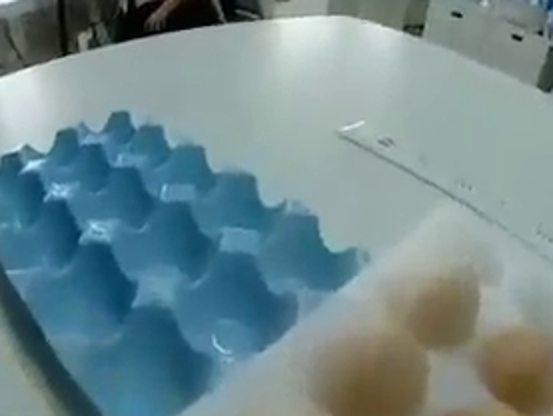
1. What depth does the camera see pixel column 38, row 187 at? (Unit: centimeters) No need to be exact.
23cm
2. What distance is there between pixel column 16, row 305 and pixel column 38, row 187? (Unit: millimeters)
75mm
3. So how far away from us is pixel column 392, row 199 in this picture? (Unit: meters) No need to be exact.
0.30m
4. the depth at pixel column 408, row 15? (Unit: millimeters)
3496mm
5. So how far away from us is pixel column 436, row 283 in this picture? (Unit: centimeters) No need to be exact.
17cm
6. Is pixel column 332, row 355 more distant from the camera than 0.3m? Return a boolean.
False
